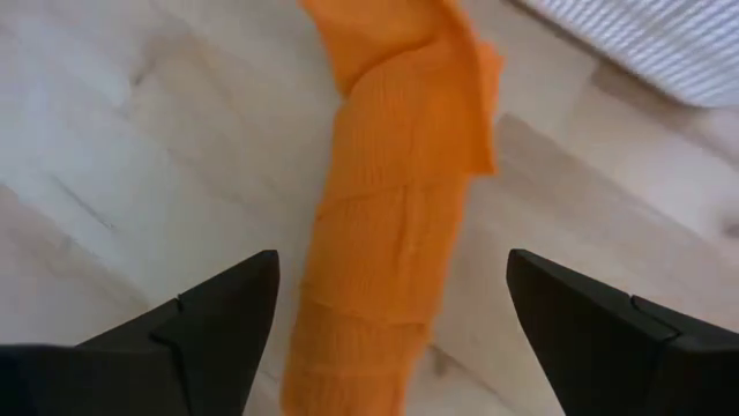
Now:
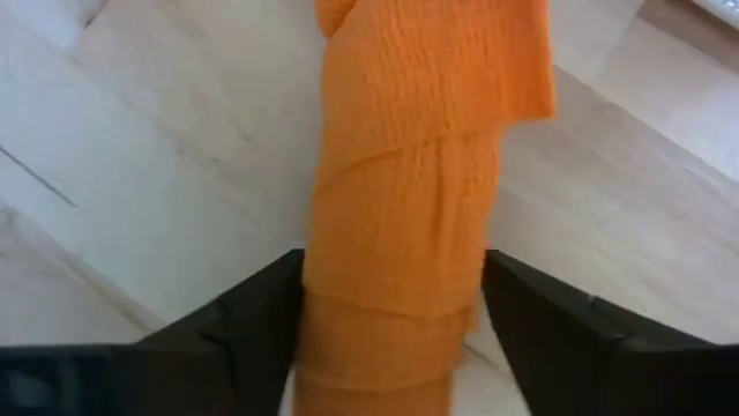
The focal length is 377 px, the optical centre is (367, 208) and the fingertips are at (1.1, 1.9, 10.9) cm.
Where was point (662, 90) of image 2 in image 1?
[613, 144]
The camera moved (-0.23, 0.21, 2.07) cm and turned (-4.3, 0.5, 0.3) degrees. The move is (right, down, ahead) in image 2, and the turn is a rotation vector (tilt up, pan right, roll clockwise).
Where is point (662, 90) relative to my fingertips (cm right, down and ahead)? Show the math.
In image 1: (613, 144)
Lens distortion: small
Corrected for the turn = (613, 144) rotated by (4.3, -0.5, -0.3) degrees = (612, 114)
Parallax in x = 612 - 662 = -50 px
Pixels from centre = 612 - 367 = 245 px
Depth = (focal length * move right - pixels from centre * move ahead) / parallax = (377 * (-0.23) - 245 * 2.07) / (-50) = (-86.71 - 507.15) / (-50) = -593.86 / (-50) = 11.9 cm
Right of the camera ~ 9.5 cm
Down from the camera ~ -3.8 cm
From the fingertips = (right, down, depth) - fingertips = (9.5, -3.8, 11.9) - (1.1, 1.9, 10.9) = (8.4, -5.7, 1.0) cm
Between the fingers? no
